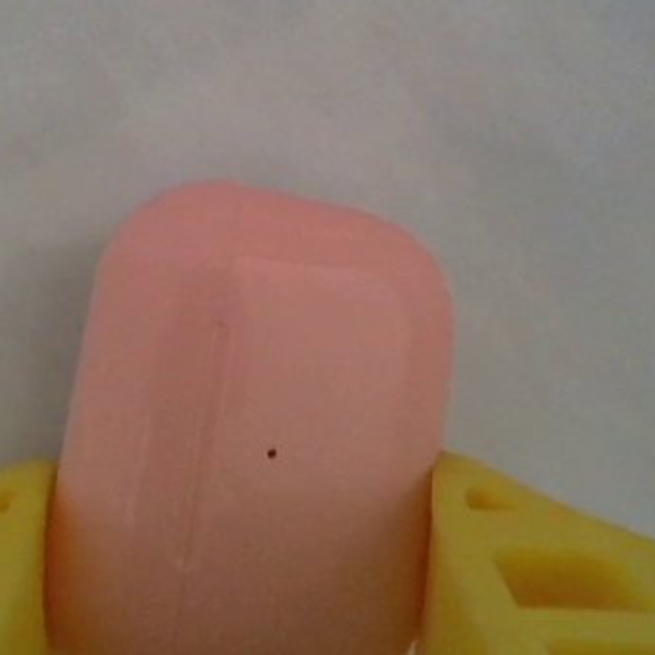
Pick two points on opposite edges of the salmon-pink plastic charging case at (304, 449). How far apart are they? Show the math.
Actual size ~ 4.0 cm
Opposite edges: (69, 421), (434, 465)
Size in pixels = sqrt((434 - 69)**2 + (465 - 421)**2) = 368 px
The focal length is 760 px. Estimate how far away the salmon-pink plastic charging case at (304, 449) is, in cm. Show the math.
Distance from the camera = focal length * actual size / size in pixels = 760 * 4.0 / 368 = 8.3 cm
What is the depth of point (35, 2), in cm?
10.3
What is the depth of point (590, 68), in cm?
12.2
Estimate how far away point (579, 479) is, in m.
0.11
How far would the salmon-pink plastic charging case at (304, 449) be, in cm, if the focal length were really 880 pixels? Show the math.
Distance from the camera = focal length * actual size / size in pixels = 880 * 4.0 / 368 = 9.6 cm
